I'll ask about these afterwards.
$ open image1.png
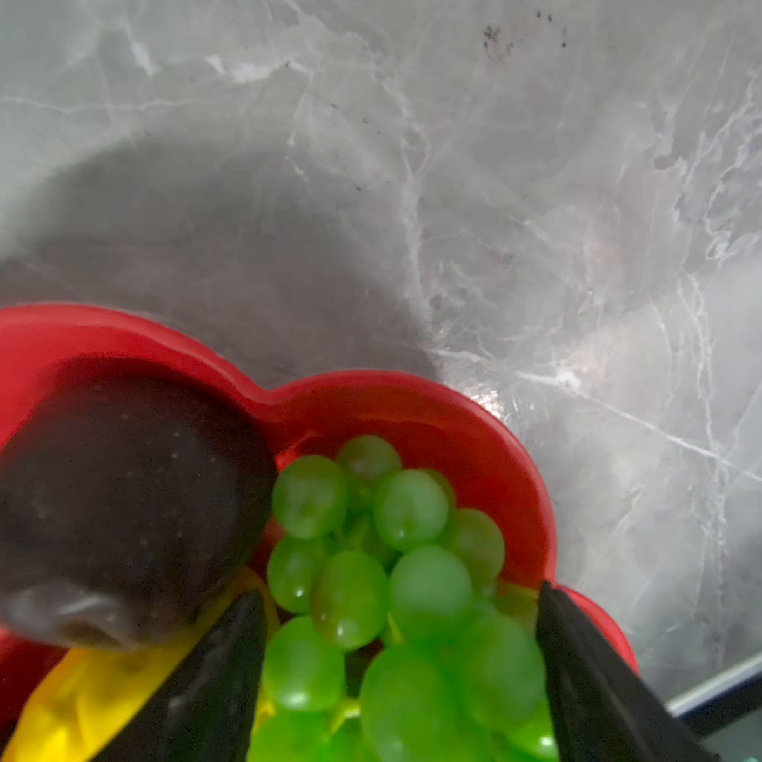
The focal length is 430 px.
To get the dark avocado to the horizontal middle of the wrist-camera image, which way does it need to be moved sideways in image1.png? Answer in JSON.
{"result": "right"}
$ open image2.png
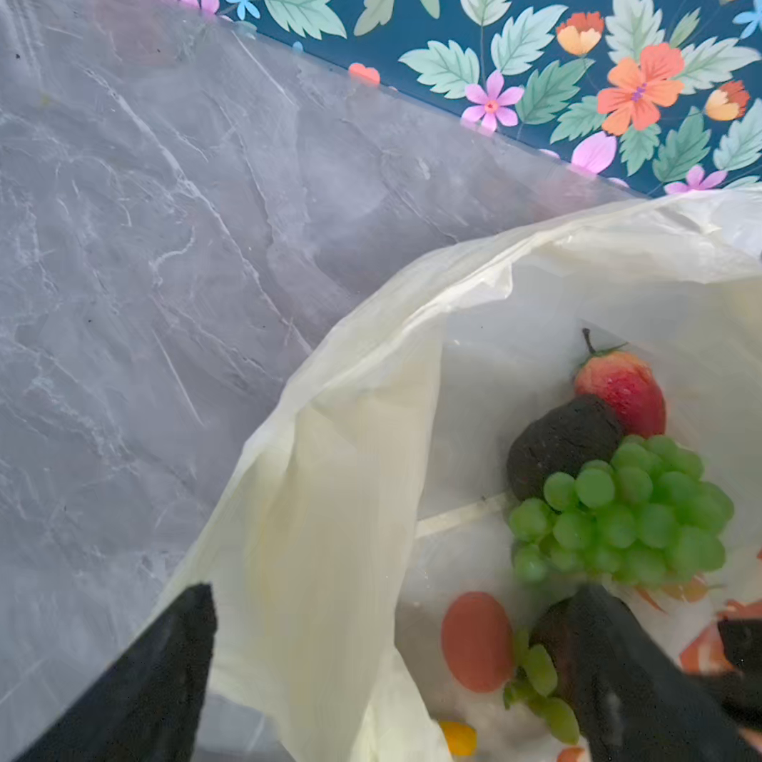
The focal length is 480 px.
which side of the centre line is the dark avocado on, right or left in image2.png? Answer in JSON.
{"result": "right"}
